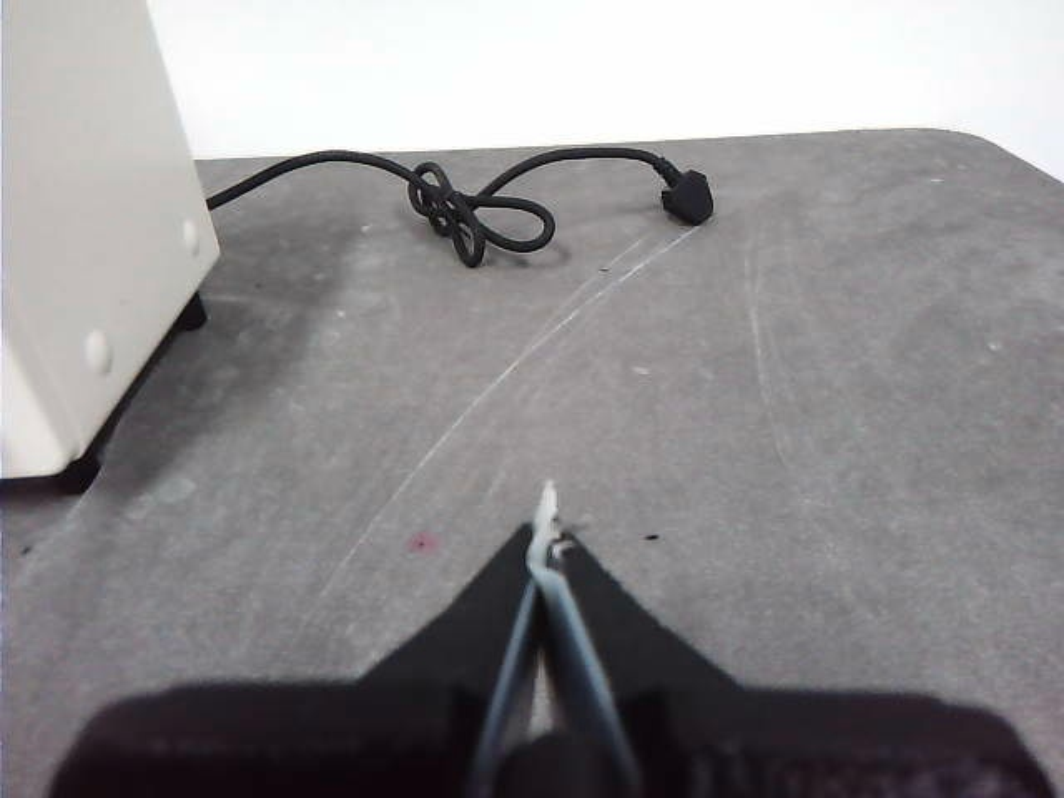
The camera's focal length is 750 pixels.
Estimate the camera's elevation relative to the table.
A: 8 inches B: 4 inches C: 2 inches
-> A
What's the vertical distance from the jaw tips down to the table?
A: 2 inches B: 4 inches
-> B
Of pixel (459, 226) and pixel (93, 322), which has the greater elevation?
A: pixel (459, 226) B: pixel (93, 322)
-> B
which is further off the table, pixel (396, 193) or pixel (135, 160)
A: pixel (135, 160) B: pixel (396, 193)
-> A
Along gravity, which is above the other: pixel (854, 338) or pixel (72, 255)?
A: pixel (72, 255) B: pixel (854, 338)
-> A
